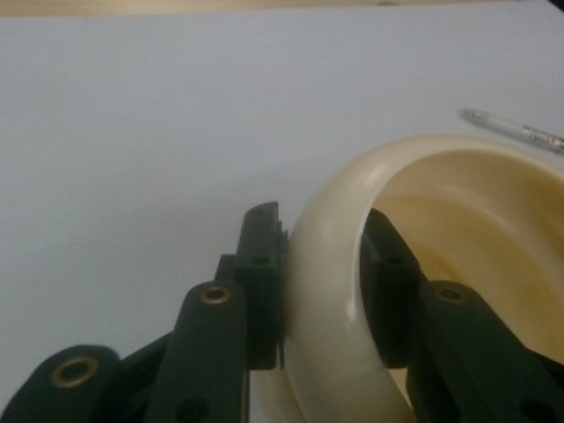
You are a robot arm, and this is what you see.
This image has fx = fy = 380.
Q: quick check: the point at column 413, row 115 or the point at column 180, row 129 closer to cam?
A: point at column 180, row 129
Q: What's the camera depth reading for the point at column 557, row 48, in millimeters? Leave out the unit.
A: 461
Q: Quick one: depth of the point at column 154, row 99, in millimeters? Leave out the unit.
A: 269
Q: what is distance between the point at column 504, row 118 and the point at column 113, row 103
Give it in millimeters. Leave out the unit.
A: 329
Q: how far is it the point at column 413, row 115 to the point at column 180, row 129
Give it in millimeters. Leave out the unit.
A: 193
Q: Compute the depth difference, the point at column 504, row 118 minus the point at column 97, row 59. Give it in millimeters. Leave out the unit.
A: 68
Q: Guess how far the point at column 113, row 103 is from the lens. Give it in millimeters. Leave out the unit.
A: 259
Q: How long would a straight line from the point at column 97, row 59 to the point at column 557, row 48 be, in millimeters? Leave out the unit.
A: 507
